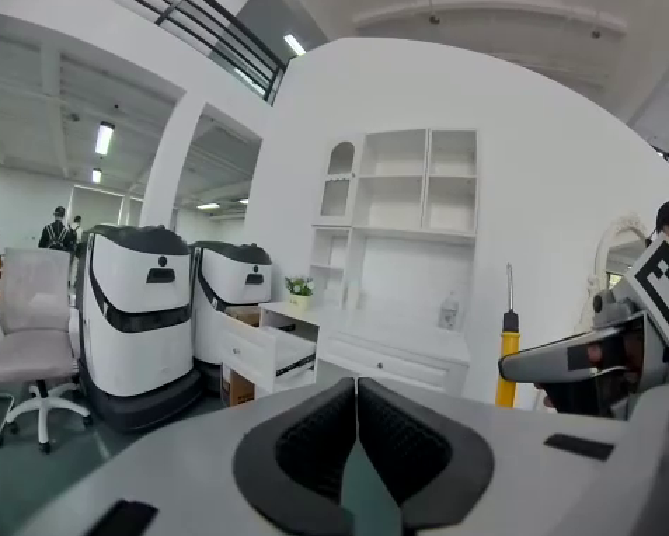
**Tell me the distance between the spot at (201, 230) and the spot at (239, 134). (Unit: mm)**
4222 millimetres or so.

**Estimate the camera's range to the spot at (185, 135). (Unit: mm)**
The camera is 1491 millimetres from the spot at (185, 135).

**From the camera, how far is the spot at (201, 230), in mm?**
Close to 5403 millimetres.

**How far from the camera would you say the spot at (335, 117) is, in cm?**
The camera is 165.9 centimetres from the spot at (335, 117).

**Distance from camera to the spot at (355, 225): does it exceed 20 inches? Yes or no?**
Yes

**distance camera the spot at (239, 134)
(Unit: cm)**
209.8 centimetres, roughly.

